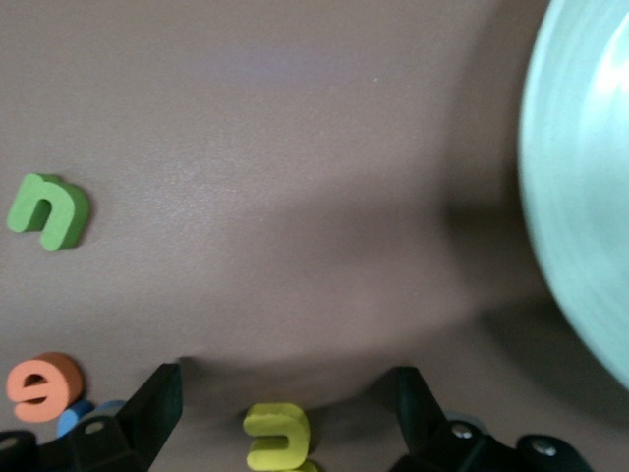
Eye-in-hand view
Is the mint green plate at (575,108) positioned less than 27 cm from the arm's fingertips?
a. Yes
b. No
a

